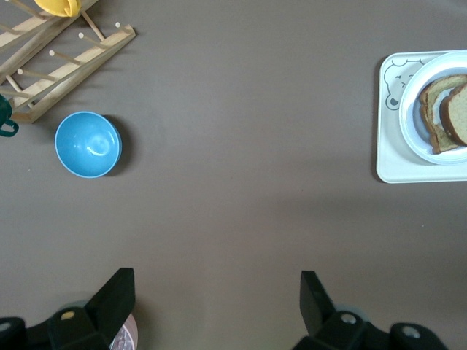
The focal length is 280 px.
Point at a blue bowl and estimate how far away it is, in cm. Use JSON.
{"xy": [88, 141], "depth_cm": 61.2}
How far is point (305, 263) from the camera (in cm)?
64.7
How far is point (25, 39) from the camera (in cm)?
54.6
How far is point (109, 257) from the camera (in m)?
0.662
